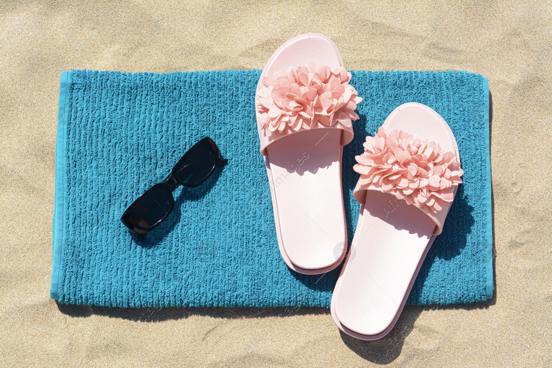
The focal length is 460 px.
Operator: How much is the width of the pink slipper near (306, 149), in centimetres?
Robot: 9.8 centimetres
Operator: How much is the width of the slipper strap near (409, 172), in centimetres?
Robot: 10.1 centimetres
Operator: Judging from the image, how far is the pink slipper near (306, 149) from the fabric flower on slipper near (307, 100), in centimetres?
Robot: 6.4 centimetres
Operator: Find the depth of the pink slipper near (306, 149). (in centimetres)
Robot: 50.7 centimetres
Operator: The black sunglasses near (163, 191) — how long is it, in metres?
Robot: 0.131 metres
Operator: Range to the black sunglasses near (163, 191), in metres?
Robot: 0.504 metres
